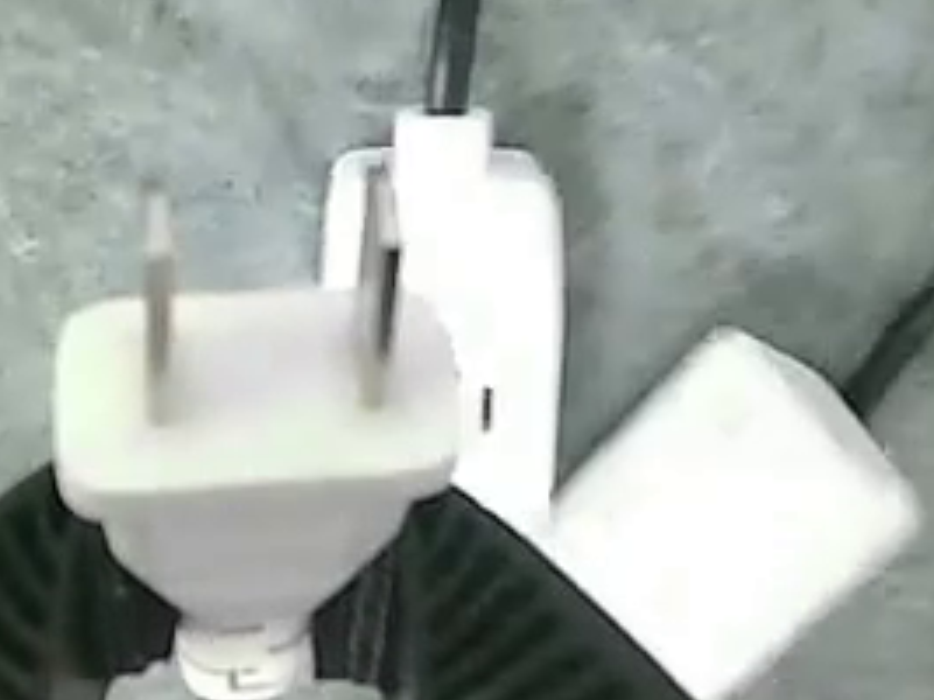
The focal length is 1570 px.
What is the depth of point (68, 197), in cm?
21.9
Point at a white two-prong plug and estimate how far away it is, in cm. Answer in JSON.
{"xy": [250, 439], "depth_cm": 10.0}
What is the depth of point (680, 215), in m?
0.22
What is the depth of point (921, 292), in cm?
21.8
